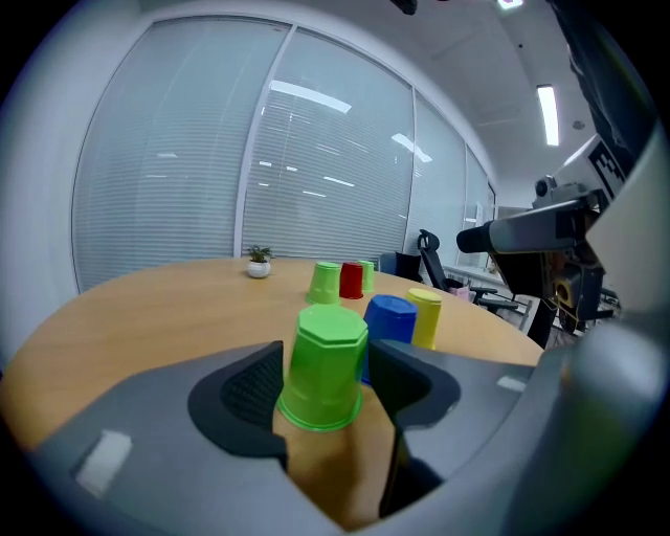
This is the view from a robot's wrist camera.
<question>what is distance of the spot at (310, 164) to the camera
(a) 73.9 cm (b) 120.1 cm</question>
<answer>a</answer>
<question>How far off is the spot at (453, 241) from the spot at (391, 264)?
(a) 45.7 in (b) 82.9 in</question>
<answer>a</answer>
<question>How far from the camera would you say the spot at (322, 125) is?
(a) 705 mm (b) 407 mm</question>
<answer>a</answer>
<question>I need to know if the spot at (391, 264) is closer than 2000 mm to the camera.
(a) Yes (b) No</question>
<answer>a</answer>
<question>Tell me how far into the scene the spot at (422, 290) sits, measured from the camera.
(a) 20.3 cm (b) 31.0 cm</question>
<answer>a</answer>
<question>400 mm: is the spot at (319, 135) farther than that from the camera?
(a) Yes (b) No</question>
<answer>a</answer>
